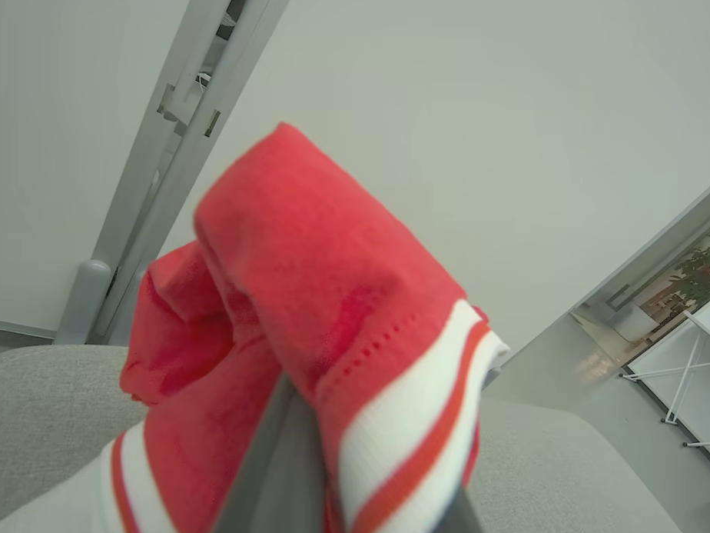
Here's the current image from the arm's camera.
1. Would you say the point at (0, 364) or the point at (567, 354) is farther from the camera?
the point at (567, 354)
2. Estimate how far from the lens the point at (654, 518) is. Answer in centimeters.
about 67.4cm
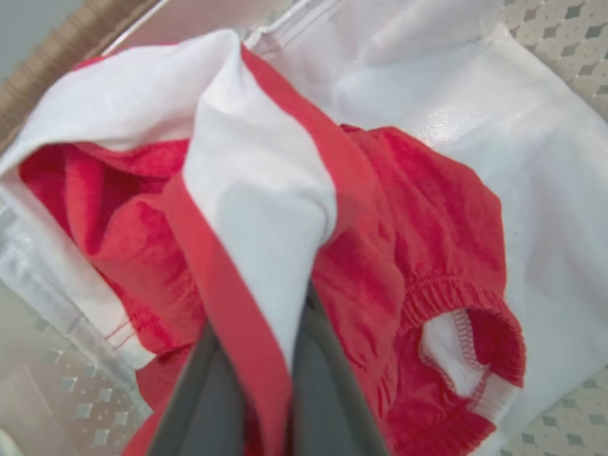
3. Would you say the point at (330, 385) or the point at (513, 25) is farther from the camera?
the point at (513, 25)
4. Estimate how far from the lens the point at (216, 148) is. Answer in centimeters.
about 8.8cm
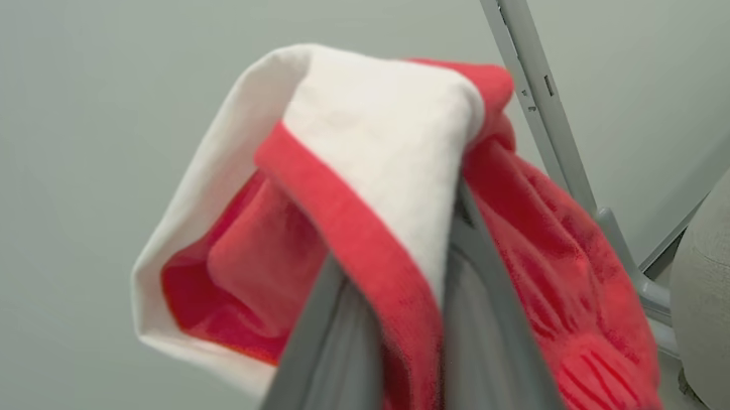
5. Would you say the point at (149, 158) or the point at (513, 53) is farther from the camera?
the point at (513, 53)
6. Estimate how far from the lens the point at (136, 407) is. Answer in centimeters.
about 56.1cm
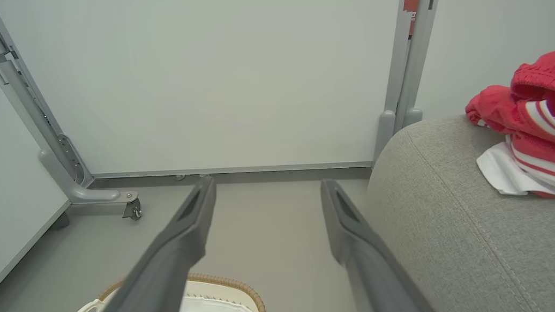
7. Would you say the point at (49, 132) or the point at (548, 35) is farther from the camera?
the point at (49, 132)
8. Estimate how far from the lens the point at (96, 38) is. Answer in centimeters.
about 62.7cm
